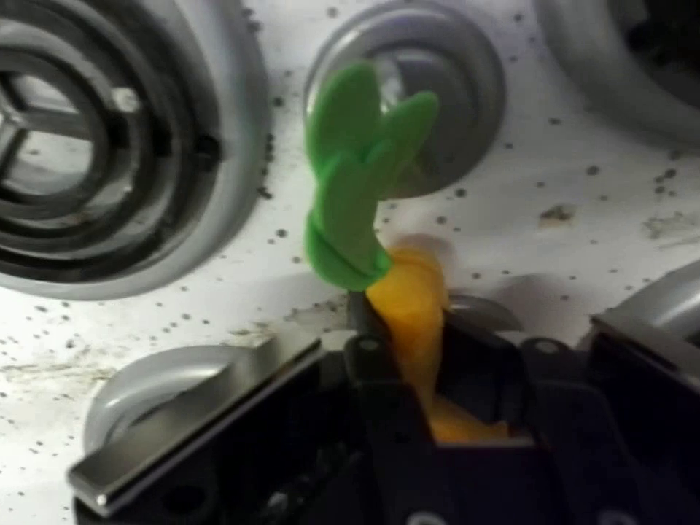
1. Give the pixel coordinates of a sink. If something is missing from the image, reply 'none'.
none
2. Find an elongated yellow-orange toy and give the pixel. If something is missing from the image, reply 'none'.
x=415, y=321
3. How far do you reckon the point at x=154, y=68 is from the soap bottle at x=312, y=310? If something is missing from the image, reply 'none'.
none
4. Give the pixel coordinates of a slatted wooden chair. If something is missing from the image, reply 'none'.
none
